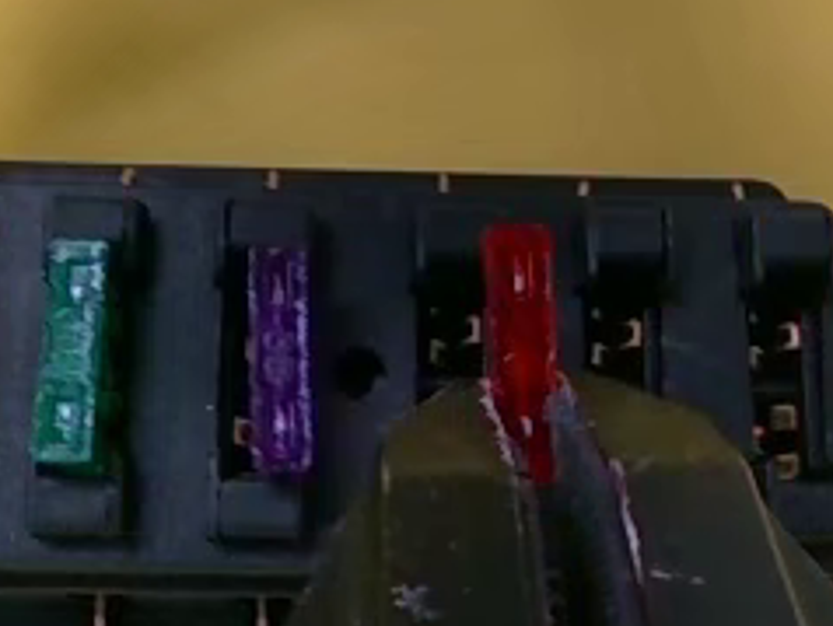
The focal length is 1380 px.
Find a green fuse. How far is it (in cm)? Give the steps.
Pixel: (71, 431)
Edges: (71, 243), (71, 473)
Apparent span = 473 - 243 = 230 px
True span ~ 2.1 cm
Distance from the camera = focal length * true span / apparent span = 1380 * 2.1 / 230 = 12.6 cm
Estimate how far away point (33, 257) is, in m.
0.128
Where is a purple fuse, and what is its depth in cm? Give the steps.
Pixel: (281, 428)
Edges: (277, 249), (282, 476)
Apparent span = sqrt((282 - 277)**2 + (476 - 249)**2) = 227 px
True span ~ 2.1 cm
Distance from the camera = focal length * true span / apparent span = 1380 * 2.1 / 227 = 12.8 cm
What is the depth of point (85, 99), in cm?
15.1
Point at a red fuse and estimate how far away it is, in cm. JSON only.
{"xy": [516, 253], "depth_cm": 11.2}
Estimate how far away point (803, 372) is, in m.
0.128
